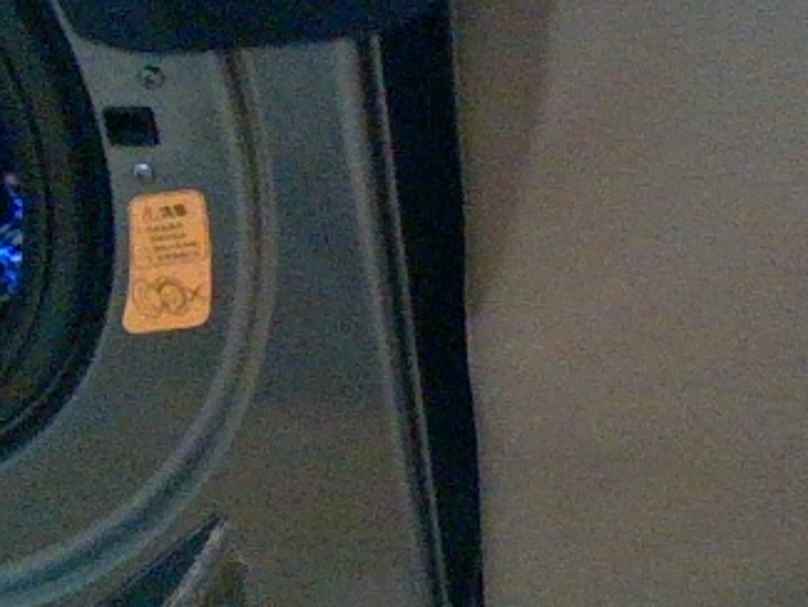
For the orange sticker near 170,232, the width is 1.3 in.
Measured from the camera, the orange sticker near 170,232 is 15.6 in away.
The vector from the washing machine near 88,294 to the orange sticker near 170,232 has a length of 2.1 in.
